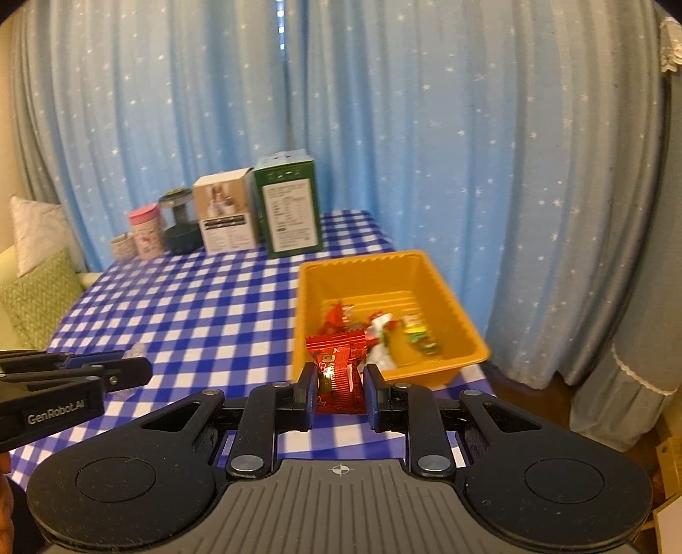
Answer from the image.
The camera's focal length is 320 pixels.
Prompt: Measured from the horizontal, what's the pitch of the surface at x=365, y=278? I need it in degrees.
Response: 74 deg

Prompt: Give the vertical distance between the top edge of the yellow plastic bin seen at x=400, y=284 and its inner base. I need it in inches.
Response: 2.6 in

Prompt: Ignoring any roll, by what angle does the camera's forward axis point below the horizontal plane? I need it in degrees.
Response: 31 deg

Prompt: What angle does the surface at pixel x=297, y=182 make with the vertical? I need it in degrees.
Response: 3 deg

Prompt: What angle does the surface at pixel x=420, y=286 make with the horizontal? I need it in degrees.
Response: 76 deg

